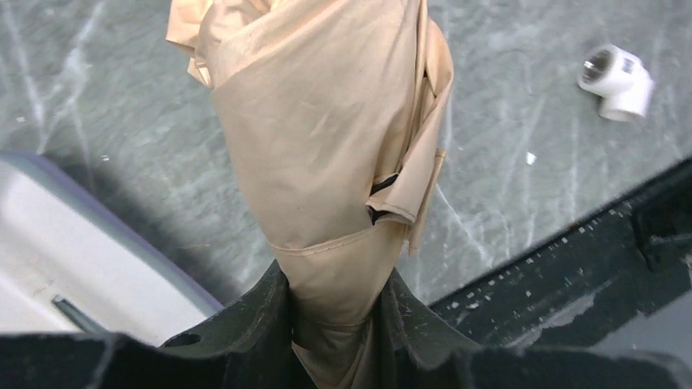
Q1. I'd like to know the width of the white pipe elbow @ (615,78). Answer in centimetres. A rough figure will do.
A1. ~6 centimetres

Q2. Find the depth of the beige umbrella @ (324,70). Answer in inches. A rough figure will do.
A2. ~3 inches

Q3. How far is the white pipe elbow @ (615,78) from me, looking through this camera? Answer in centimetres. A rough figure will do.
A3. ~31 centimetres

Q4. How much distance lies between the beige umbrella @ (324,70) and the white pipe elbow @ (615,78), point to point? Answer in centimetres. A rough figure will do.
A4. ~33 centimetres

